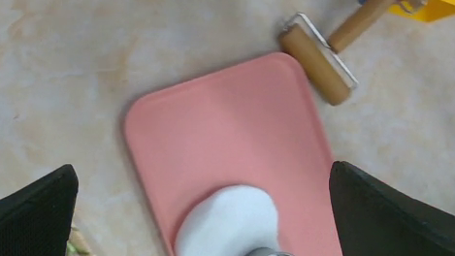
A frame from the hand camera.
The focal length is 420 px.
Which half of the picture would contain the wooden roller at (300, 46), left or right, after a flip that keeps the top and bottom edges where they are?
left

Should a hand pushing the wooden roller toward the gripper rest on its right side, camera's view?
yes

